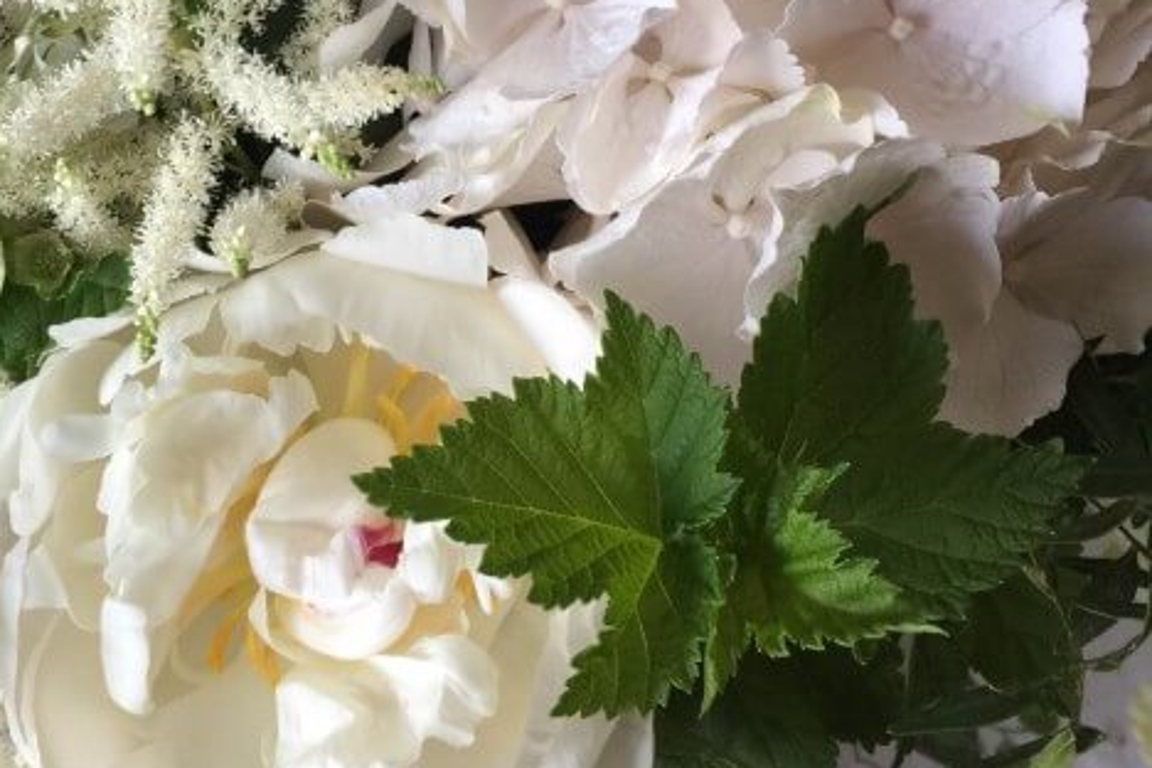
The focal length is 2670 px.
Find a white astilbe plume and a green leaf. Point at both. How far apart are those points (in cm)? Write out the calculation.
White astilbe plume: at (131, 20), depth ≈ 46.9 cm
Green leaf: at (592, 505), depth ≈ 47.0 cm
Gap across the image ≈ 11.7 cm
Depth gap = 47.0 - 46.9 = 0.1 cm
Distance = √(gap across the image² + depth gap²) = √(11.7² + 0.1²) = 11.7 cm
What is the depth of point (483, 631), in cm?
48.6
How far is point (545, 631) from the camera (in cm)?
48.6
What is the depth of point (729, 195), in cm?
47.3
